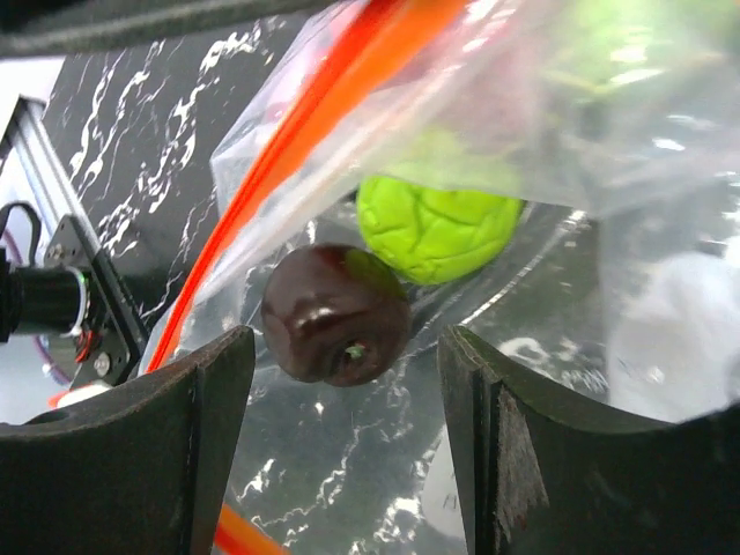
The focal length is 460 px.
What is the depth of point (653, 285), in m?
0.181
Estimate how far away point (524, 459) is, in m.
0.071
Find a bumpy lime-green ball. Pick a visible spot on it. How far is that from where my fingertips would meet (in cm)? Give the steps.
Where the fingertips would meet: at (346, 333), depth: about 14.9 cm
Bumpy lime-green ball: at (430, 234), depth: about 18.1 cm
Ahead = object depth - fingertip depth = 18.1 - 14.9 = 3.2 cm
Right of the fingertips: about 3.2 cm
Down from the fingertips: about -3.6 cm
Total distance = sqrt(ahead^2 + right^2 + down^2) = sqrt(3.2^2 + 3.2^2 + (-3.6)^2) = 5.8 cm
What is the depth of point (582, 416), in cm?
6.9
